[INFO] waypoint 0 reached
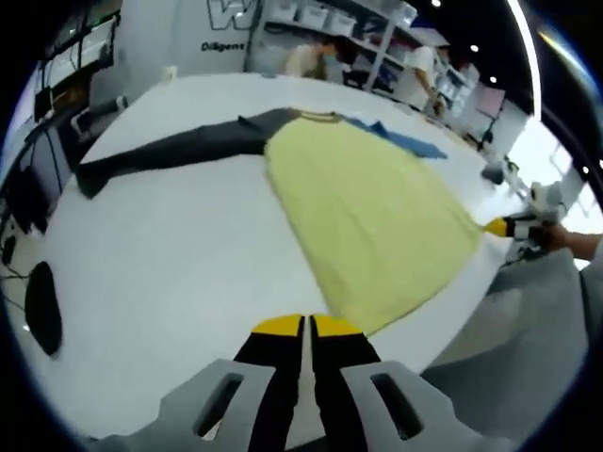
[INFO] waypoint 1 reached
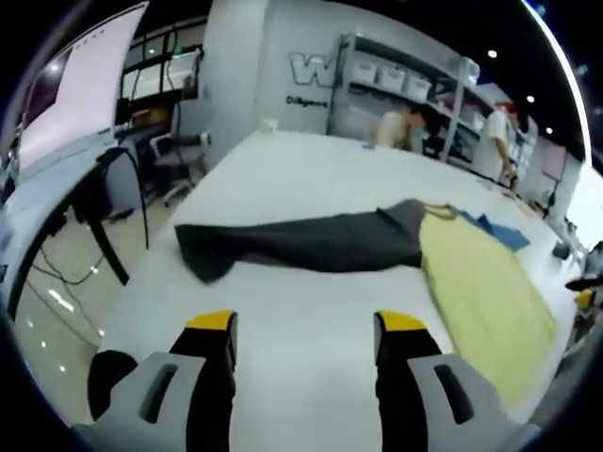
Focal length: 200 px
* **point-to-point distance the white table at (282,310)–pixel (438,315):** 7.1 inches
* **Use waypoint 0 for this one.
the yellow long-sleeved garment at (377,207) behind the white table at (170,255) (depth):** 3.9 inches
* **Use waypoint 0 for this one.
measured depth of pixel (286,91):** 18.5 inches
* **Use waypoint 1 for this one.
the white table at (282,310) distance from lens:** 7.0 inches
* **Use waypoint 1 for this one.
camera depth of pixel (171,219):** 10.4 inches
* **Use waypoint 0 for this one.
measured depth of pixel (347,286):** 5.8 inches
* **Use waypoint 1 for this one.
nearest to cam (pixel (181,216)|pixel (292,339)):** Pixel (292,339)
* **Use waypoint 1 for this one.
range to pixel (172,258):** 8.0 inches
